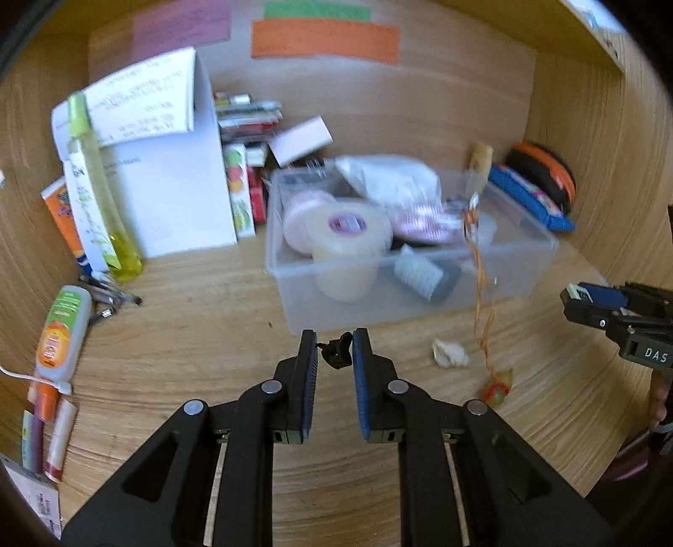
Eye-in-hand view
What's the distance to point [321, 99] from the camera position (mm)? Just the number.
303

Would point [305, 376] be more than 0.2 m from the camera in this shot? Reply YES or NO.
NO

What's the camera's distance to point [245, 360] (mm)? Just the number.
175

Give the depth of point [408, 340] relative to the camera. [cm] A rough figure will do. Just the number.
19

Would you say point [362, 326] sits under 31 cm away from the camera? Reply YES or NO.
YES

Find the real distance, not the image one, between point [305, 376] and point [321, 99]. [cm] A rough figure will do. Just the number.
35

